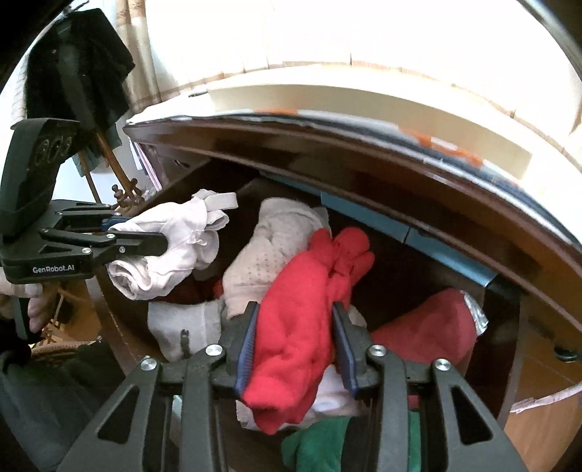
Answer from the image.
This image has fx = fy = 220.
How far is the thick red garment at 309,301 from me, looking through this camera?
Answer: 0.092 meters
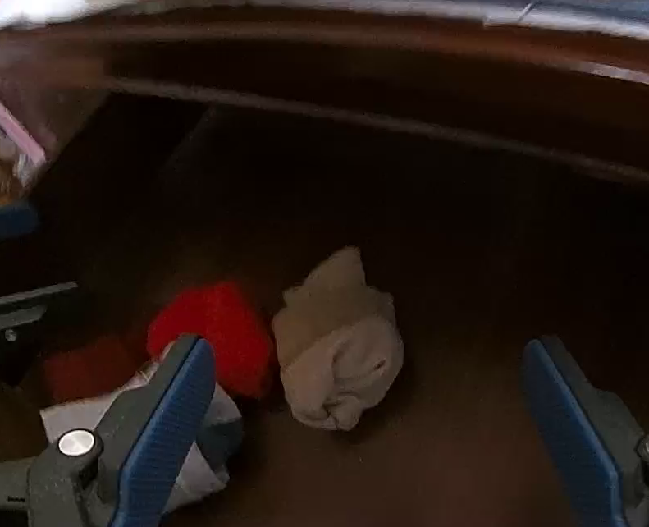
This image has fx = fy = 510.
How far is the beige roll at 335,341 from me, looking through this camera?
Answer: 0.192 meters
